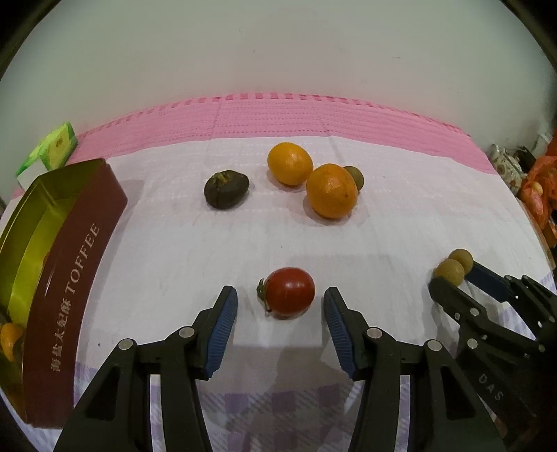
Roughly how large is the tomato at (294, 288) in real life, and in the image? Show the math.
Physical span: about 3.1 cm
Edge pixels: (264, 306), (312, 278)
Span in the image = sqrt((312 - 264)^2 + (306 - 278)^2) = 56 px
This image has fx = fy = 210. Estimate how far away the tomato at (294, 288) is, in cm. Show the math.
Depth = focal length * physical span / span in the image = 210 * 3.1 / 56 = 11.6 cm
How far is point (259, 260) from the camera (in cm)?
14.1
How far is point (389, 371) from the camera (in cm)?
5.2
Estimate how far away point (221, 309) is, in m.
0.093
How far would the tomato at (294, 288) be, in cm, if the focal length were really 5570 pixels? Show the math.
Depth = focal length * physical span / span in the image = 5570 * 3.1 / 56 = 308.3 cm
